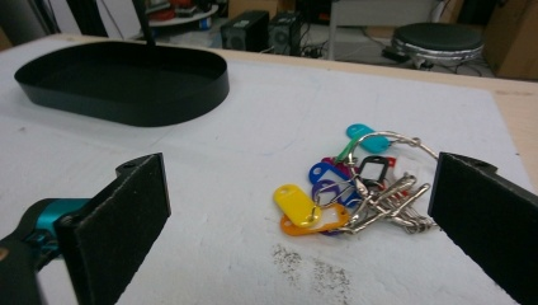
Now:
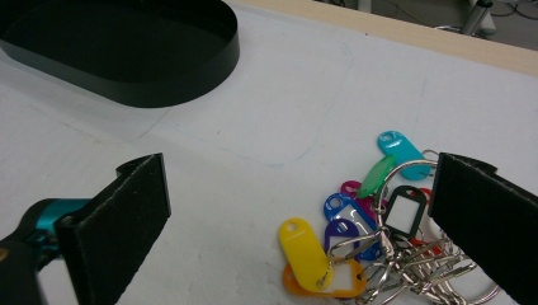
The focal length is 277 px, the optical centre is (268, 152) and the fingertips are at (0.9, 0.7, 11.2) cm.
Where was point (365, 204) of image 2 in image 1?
[341, 166]
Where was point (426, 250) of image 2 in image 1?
[396, 192]
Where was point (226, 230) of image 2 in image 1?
[229, 199]
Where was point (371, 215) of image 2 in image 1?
[347, 174]
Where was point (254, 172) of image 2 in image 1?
[249, 159]
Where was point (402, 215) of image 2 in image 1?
[372, 172]
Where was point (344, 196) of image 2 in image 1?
[323, 164]
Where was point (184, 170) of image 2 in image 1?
[190, 163]
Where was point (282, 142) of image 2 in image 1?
[270, 139]
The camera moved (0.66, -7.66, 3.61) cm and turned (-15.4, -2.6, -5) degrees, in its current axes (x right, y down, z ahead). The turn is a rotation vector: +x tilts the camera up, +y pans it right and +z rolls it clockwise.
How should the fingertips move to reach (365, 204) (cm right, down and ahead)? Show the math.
In image 1: (341, 166)
Lens distortion: small
Without the rotation = (341, 166) rotated by (15.4, 2.6, 5) degrees = (358, 98)
Parallax in y = 98 − 204 = -106 px
Pixels from centre = 98 − 152 = -54 px
Depth = (focal length × move down − pixels from centre × move ahead) / parallax = (277 × (-7.66) − (-54) × 3.61) / (-106) = (-2121.82 − (-194.94)) / (-106) = -1926.88 / (-106) = 18.2 cm
Right of the camera = (x − centre x) × depth / focal length = (365 − 268) × 18.2 / 277 = 6.4 cm
Down from the camera = (y − centre y) × depth / focal length = (204 − 152) × 18.2 / 277 = 3.4 cm
From the fingertips = (right, down, depth) − fingertips = (6.4, 3.4, 18.2) − (0.9, 0.7, 11.2) = (5.5, 2.7, 7.0) cm
Between the fingers? no
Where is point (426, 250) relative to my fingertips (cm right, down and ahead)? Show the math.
In image 1: (396, 192)
Lens distortion: small
Without the rotation = (396, 192) rotated by (15.4, 2.6, 5) degrees = (410, 129)
Parallax in y = 129 − 250 = -121 px
Pixels from centre = 129 − 152 = -23 px
Depth = (focal length × move down − pixels from centre × move ahead) / parallax = (277 × (-7.66) − (-23) × 3.61) / (-121) = (-2121.82 − (-83.03)) / (-121) = -2038.79 / (-121) = 16.8 cm
Right of the camera ≈ 9.7 cm
Down from the camera ≈ 6.1 cm
From the fingertips = (right, down, depth) − fingertips = (9.7, 6.1, 16.8) − (0.9, 0.7, 11.2) = (8.8, 5.4, 5.6) cm
Between the fingers? no
